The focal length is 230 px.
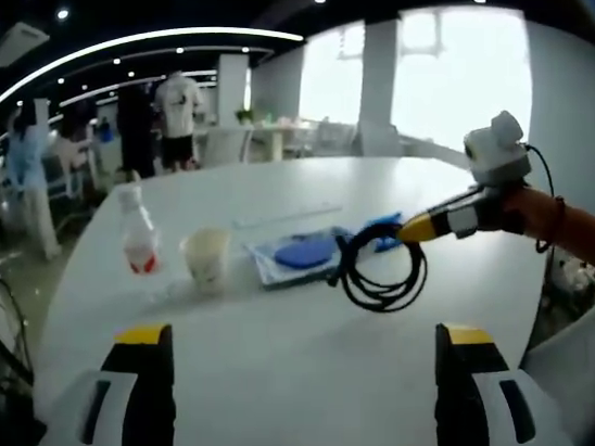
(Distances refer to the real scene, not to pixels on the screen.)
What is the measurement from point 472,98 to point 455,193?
5.379 feet

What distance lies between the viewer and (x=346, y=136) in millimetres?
2651

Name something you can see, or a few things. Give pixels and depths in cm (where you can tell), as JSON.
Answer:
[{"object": "paper cup", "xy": [205, 259], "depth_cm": 28.0}, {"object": "black cable", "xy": [381, 270]}, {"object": "water bottle", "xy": [138, 232]}, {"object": "white table", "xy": [304, 355], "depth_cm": 23.9}, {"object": "wipes pack", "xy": [299, 255], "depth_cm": 40.0}]

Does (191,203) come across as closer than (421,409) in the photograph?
No

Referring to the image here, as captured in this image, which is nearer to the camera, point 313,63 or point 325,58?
point 325,58

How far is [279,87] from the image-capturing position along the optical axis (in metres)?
4.712

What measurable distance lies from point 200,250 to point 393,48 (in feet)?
10.620

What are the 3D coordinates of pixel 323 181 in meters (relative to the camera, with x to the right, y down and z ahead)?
(0.095, -0.154, 0.847)

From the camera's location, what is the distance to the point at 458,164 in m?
1.863

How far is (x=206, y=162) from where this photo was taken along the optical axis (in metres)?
1.536

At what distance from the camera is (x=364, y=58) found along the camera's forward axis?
259.0cm

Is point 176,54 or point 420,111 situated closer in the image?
point 420,111

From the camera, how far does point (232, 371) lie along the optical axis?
8.33 inches

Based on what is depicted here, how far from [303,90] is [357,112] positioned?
5.214ft

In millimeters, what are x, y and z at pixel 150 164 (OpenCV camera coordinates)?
(-1508, -609, 1961)

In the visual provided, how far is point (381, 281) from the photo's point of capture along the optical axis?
1.188 feet

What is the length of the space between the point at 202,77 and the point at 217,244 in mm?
6216

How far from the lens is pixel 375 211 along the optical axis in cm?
62.9
